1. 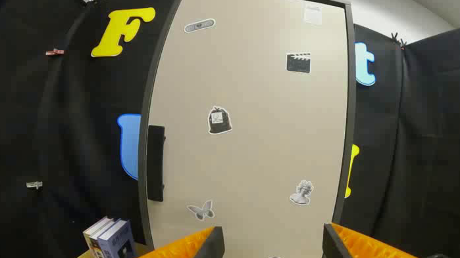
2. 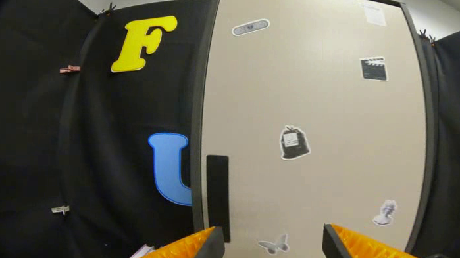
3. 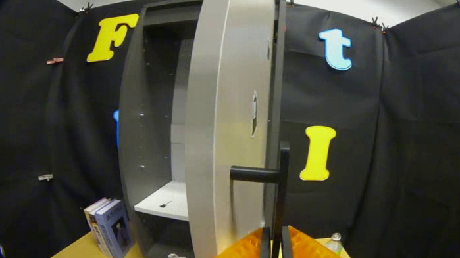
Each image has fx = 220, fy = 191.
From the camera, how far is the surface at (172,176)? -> approximately 73.5 cm
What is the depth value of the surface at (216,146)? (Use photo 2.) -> approximately 30.3 cm
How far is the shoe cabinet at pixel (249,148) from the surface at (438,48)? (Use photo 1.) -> approximately 101.8 cm
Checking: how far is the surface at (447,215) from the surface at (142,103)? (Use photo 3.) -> approximately 109.2 cm
